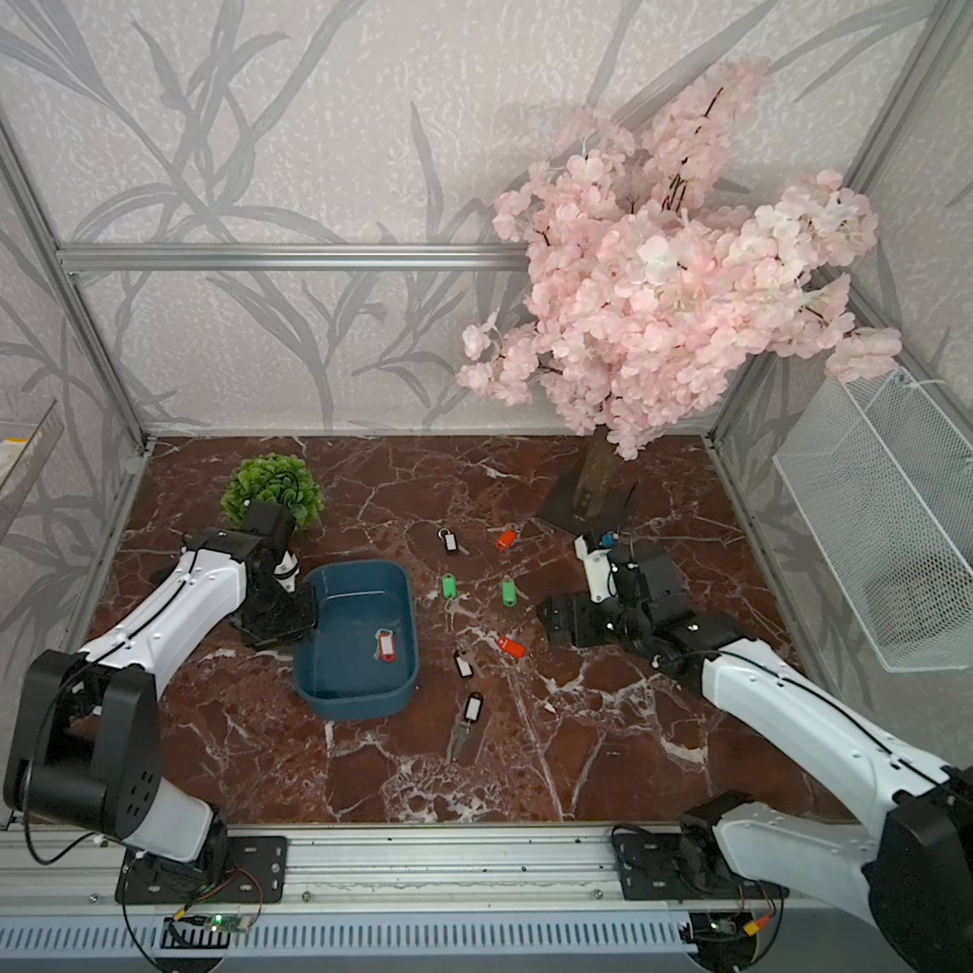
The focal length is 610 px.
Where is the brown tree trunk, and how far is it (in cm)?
(588, 499), 105.4 cm
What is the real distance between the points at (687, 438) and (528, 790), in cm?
79.4
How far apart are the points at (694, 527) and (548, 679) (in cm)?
41.9
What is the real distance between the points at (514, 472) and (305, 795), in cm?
66.7
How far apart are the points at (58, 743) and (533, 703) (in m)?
0.636
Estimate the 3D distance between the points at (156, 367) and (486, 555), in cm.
70.6
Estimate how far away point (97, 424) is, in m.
1.136
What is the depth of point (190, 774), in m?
0.827
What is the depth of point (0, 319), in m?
0.869
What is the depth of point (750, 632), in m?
0.593
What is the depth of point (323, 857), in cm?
76.6
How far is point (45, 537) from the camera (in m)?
0.970
